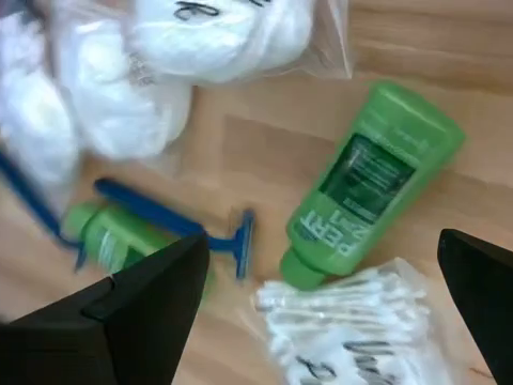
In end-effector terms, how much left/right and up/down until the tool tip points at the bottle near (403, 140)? right by 2.5 cm, then up by 3.1 cm
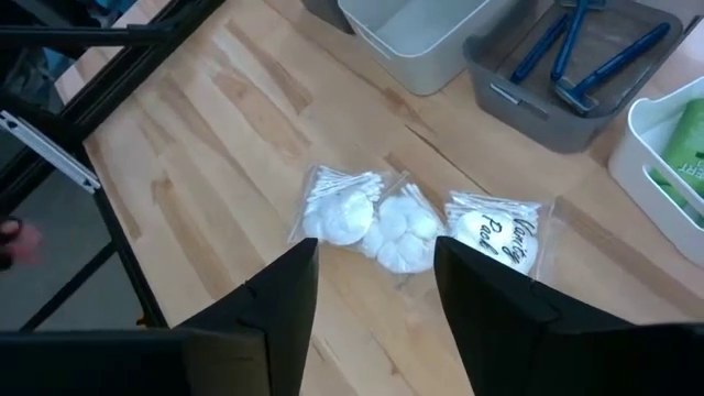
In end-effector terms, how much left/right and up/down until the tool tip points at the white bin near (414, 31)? right by 6.7 cm, then up by 9.1 cm
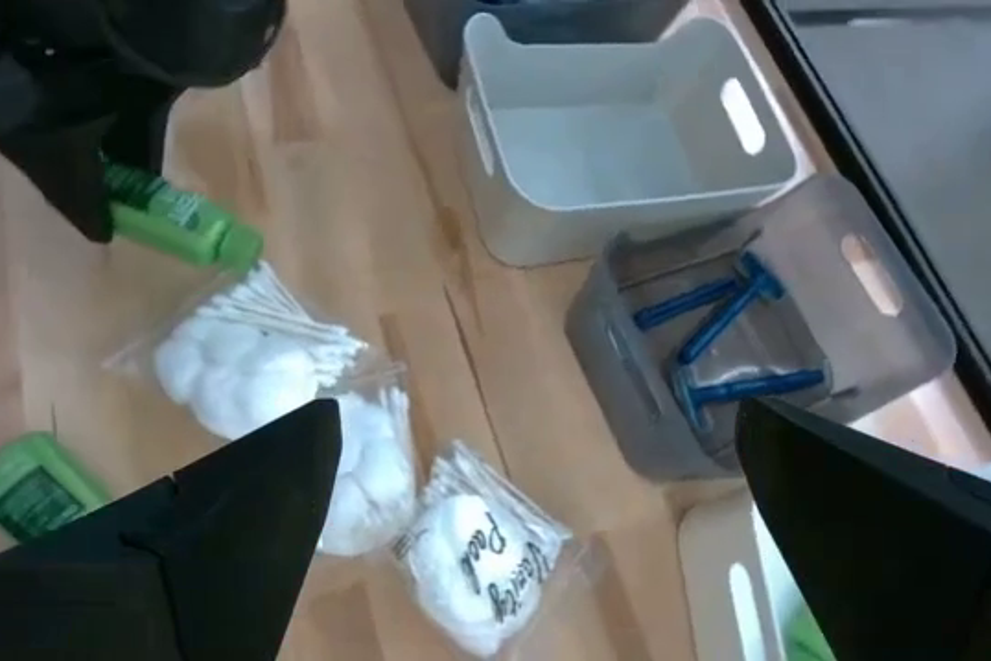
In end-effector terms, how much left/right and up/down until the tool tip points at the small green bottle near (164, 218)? left by 17.2 cm, then up by 0.4 cm
